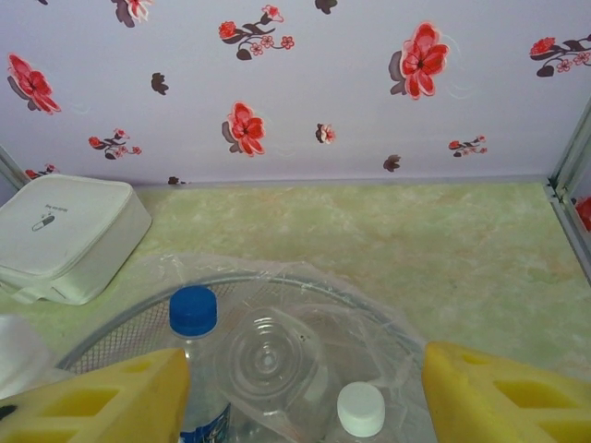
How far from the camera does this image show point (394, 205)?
0.663 metres

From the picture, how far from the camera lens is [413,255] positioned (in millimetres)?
583

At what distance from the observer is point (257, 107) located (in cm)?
66.3

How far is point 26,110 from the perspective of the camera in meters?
0.735

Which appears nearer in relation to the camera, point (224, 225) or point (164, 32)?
point (164, 32)

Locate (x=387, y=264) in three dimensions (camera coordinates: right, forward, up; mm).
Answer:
(143, 577, -68)

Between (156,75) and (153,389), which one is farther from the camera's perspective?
(156,75)

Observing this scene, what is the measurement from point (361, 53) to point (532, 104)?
0.974 ft

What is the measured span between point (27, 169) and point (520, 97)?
1.062 metres

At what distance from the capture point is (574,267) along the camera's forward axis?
1.728 ft

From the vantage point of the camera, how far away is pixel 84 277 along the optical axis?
0.582 m

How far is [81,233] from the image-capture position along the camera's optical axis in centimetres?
59.4

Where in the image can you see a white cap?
[359, 410]

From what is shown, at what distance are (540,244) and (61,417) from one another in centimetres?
65.6

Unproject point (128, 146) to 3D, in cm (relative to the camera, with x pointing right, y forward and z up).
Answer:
(-36.4, 77.0, 16.3)

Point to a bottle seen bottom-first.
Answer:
(268,356)

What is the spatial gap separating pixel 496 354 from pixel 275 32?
56.3 centimetres

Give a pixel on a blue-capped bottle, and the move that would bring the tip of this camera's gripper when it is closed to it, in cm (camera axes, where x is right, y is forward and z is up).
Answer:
(193, 318), offset (-7.3, 15.2, -3.0)

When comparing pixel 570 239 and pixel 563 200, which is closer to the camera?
pixel 570 239

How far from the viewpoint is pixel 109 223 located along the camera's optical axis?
61.2 cm
